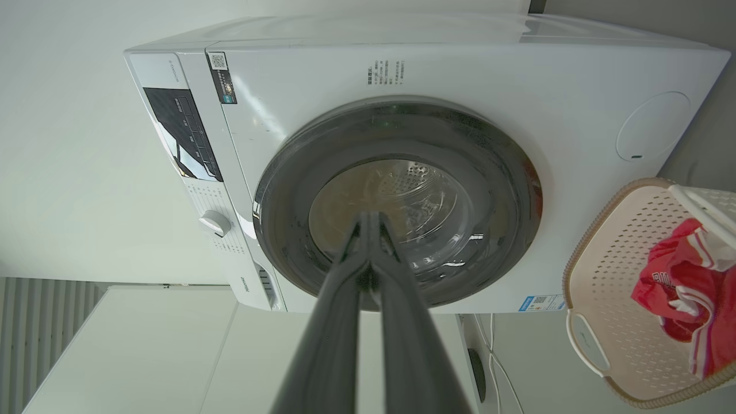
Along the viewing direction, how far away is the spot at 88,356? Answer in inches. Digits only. 50.4
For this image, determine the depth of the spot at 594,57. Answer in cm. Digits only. 34.8
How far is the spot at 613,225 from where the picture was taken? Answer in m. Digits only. 0.449
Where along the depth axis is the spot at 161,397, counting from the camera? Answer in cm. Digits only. 114.9
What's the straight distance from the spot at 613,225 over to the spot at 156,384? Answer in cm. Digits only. 168.9
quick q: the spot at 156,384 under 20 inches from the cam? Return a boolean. false
